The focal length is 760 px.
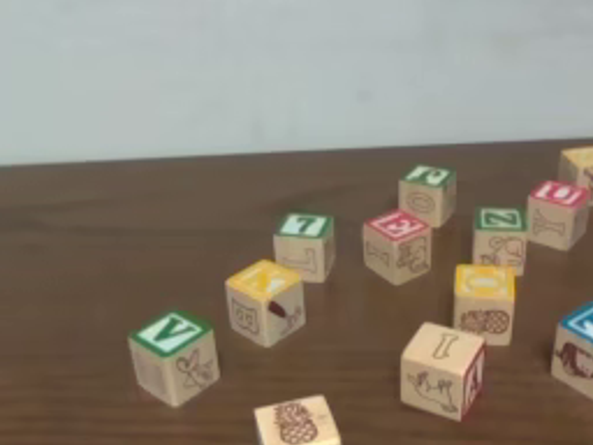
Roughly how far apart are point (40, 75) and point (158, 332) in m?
0.327

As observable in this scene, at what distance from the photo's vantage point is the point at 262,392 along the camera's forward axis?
36.3 centimetres

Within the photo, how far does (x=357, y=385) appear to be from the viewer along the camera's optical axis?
0.364 m

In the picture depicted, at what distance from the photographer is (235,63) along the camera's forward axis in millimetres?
598

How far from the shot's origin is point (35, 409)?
1.195ft

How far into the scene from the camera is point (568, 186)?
0.472 metres

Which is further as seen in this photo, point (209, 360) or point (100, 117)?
point (100, 117)

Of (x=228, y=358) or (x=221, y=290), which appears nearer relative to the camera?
(x=228, y=358)

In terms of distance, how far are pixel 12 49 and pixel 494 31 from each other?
373mm

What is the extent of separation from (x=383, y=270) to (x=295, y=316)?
69 mm

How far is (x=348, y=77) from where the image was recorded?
0.601 m

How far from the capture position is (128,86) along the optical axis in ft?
1.999

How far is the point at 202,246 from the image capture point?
49.4 cm

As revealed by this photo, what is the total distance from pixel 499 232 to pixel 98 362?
23.2 cm

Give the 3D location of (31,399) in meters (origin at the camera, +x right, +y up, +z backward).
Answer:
(-0.131, -0.088, -0.370)

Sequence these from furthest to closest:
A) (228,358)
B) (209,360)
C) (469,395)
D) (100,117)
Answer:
(100,117)
(228,358)
(209,360)
(469,395)

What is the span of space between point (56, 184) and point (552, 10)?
0.404m

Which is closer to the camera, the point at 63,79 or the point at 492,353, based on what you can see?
the point at 492,353

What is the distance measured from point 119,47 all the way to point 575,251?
370mm

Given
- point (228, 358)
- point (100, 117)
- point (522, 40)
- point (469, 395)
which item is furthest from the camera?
point (100, 117)

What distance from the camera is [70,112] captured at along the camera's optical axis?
2.035ft

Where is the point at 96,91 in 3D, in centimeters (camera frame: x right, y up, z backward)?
(-16.0, 10.4, -61.2)

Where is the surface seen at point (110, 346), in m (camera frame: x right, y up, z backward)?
(-0.100, -0.067, -0.405)
